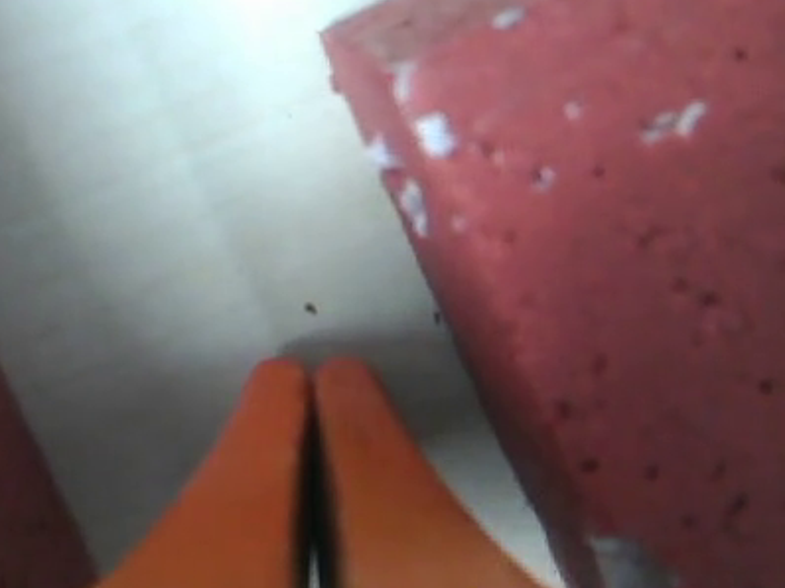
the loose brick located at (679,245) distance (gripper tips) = 0.054 m
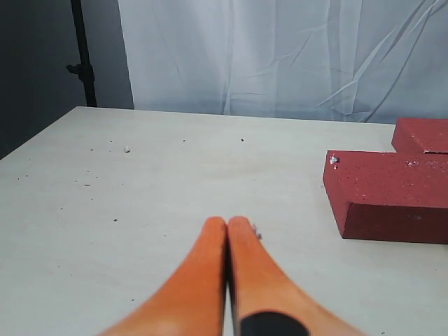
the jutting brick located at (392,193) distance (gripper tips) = 0.326 m
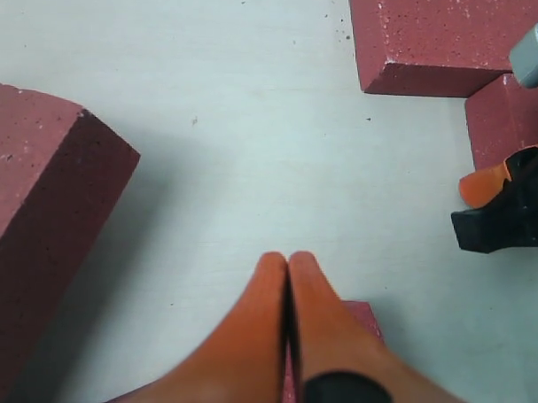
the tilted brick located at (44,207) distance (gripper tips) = 0.127 m
